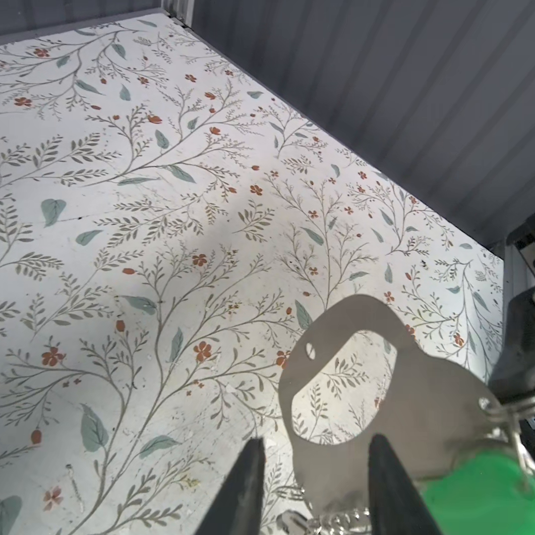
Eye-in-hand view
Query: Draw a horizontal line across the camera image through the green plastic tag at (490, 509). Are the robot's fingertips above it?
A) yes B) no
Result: A) yes
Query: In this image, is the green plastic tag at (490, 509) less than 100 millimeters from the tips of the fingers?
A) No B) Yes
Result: B) Yes
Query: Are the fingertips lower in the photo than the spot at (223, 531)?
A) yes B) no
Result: B) no
